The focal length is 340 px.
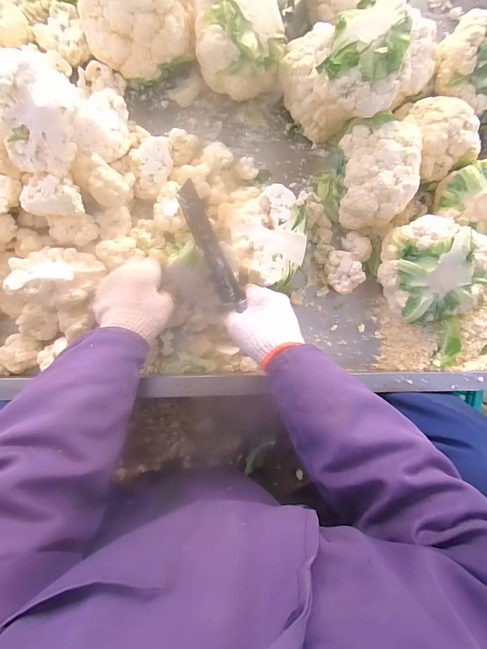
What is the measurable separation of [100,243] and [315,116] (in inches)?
15.85

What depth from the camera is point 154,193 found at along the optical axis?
54.4 cm

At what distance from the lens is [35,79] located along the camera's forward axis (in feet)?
1.209

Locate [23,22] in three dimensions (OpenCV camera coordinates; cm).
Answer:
(-35.2, -48.3, 54.5)

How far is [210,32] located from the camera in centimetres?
50.3

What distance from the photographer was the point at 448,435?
15.82 inches

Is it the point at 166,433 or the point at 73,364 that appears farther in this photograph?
the point at 166,433

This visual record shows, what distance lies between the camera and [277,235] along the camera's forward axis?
0.525 metres

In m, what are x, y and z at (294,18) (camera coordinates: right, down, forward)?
(0.096, -0.583, 0.648)

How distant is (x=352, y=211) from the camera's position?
0.535 meters

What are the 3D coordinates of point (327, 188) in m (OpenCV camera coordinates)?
(0.147, -0.237, 0.591)

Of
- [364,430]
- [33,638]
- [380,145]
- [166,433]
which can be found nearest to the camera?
[33,638]

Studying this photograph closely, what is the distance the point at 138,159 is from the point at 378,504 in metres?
0.547

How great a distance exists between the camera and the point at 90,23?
0.493 metres

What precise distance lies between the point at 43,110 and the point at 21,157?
0.063 metres

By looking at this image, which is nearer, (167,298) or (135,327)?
(135,327)

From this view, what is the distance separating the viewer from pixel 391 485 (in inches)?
12.13

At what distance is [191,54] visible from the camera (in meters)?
0.543

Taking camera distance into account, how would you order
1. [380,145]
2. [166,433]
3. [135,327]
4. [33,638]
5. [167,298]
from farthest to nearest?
[166,433] > [380,145] > [167,298] > [135,327] > [33,638]

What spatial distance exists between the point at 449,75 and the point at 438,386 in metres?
0.512

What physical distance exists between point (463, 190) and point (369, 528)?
52.4 centimetres

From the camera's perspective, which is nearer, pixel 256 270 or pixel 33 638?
pixel 33 638

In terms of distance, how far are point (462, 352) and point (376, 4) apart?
1.667 ft
